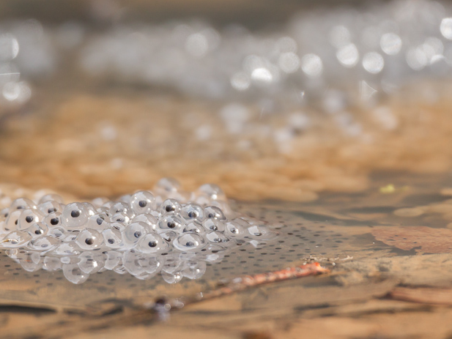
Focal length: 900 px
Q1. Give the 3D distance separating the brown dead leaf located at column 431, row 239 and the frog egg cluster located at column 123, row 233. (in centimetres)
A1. 8.5

